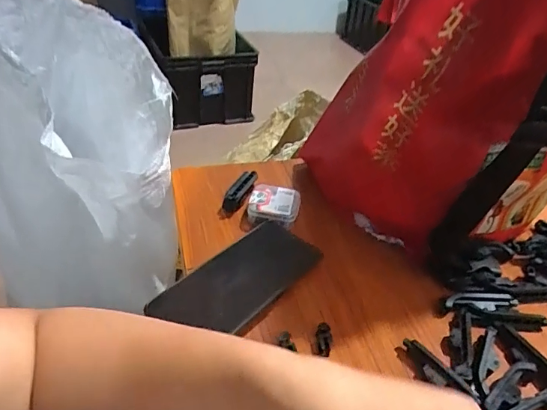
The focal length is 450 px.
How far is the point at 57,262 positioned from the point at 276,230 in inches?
16.72

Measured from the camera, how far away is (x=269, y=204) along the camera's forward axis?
49.3cm

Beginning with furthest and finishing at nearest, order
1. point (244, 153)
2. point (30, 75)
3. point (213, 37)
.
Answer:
point (213, 37) > point (244, 153) > point (30, 75)

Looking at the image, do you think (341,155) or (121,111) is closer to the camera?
(341,155)

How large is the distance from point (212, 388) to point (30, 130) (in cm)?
45.8

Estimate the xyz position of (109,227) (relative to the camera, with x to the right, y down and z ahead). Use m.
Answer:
(-0.204, 0.028, 0.551)

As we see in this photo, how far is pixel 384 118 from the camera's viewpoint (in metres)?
0.40

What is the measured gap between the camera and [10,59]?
1.593 ft

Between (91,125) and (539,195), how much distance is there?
0.68 meters

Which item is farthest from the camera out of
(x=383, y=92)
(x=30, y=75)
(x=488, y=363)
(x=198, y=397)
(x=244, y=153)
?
(x=244, y=153)

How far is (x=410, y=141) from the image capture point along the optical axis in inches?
15.47

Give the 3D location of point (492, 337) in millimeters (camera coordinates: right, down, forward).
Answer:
(190, 115, 386)

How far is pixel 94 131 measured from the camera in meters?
0.77

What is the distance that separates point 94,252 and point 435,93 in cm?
54.9

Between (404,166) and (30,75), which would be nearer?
(404,166)

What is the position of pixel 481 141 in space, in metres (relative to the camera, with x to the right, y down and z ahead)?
(0.174, -0.053, 0.371)

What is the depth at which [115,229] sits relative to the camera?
0.55 m

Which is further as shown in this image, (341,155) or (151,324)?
(341,155)

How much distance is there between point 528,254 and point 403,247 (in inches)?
5.35

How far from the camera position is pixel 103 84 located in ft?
2.34

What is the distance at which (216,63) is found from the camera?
1.89 meters

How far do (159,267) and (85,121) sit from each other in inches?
11.51

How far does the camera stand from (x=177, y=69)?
1.76 metres
